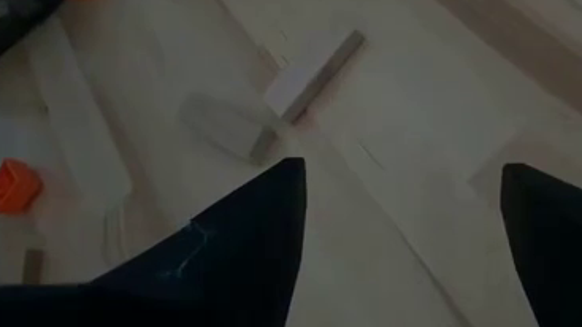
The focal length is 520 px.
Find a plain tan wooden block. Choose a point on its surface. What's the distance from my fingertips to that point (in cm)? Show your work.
Where the fingertips would meet: at (410, 177), depth ~ 10.9 cm
Plain tan wooden block: at (305, 76), depth ~ 34.1 cm
Forward = object depth - fingertip depth = 34.1 - 10.9 = 23.2 cm
Right of the fingertips ~ -4.7 cm
Down from the fingertips ~ -2.7 cm
Total distance = sqrt(forward**2 + right**2 + down**2) = sqrt(23.2**2 + (-4.7)**2 + (-2.7)**2) = 23.8 cm
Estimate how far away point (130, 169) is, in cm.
39.0
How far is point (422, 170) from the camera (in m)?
0.297
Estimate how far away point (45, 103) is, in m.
0.460
